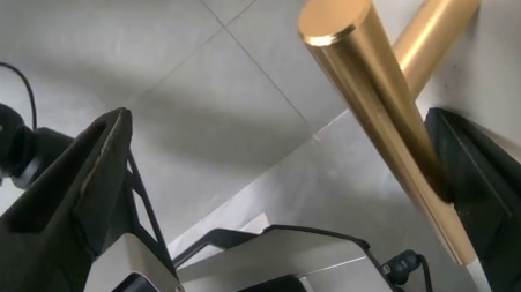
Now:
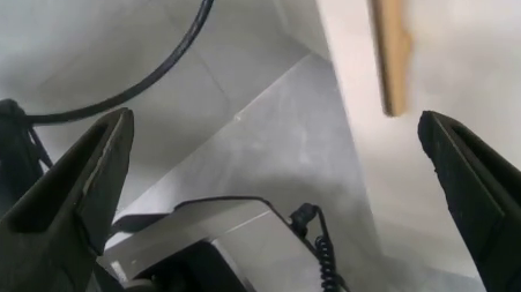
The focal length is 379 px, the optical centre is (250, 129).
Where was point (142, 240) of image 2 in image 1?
[233, 260]
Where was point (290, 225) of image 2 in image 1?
[387, 276]
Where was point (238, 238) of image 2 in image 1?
[327, 279]
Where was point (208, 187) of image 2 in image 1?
[304, 208]
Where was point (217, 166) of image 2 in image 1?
[316, 187]
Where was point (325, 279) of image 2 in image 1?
out of view
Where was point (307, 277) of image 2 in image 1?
out of view
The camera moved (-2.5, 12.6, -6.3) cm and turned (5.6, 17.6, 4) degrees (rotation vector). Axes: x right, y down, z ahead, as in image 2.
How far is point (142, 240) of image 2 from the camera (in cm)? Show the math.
Match in image 1: (233, 260)
Lens distortion: small
With the camera's turn undone = (233, 260) rotated by (-5.6, -17.6, -4) degrees = (119, 318)
Shift in y = 318 - 240 = 78 px
Pixels from centre = 318 - 129 = 189 px
Depth = (focal length × move down - pixels from centre × move ahead) / shift = (379 × 12.6 - 189 × (-6.3)) / 78 = (4775.4 - (-1190.7)) / 78 = 5966.1 / 78 = 76.5 cm
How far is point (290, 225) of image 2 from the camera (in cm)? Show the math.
Match in image 1: (387, 276)
Lens distortion: small
With the camera's turn undone = (387, 276) rotated by (-5.6, -17.6, -4) degrees = (279, 304)
Shift in y = 304 - 225 = 79 px
Pixels from centre = 304 - 129 = 175 px
Depth = (focal length × move down - pixels from centre × move ahead) / shift = (379 × 12.6 - 175 × (-6.3)) / 79 = (4775.4 - (-1102.5)) / 79 = 5877.9 / 79 = 74.4 cm
